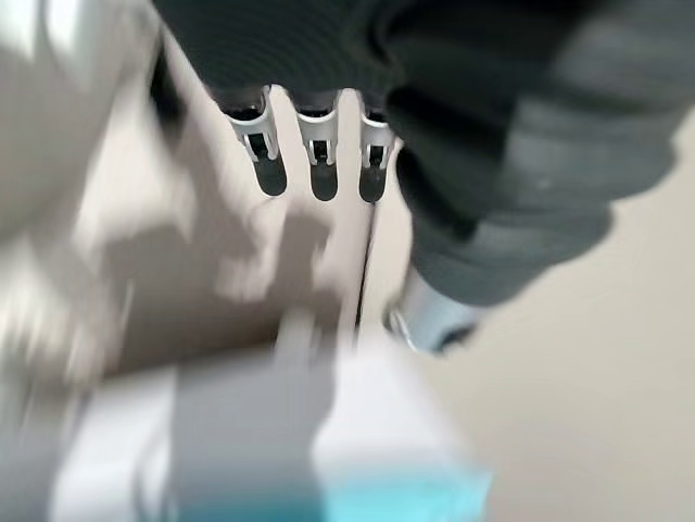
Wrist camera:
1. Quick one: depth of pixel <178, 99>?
Roughly 56.9 centimeters from the viewpoint.
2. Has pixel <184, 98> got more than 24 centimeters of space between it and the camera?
yes
